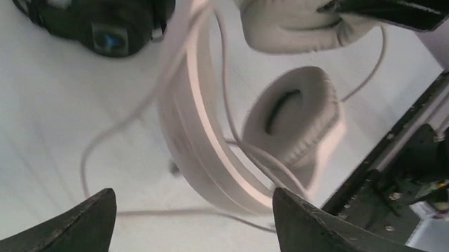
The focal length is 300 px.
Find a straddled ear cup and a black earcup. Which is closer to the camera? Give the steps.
Straddled ear cup: at (287, 27), depth ≈ 23.4 cm
Black earcup: at (113, 11), depth ≈ 33.0 cm
Depths: 23.4 < 33.0
Closer: straddled ear cup
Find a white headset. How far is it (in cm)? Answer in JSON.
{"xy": [295, 127], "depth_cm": 26.2}
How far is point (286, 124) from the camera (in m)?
0.273
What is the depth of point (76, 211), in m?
0.108
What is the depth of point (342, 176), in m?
0.487
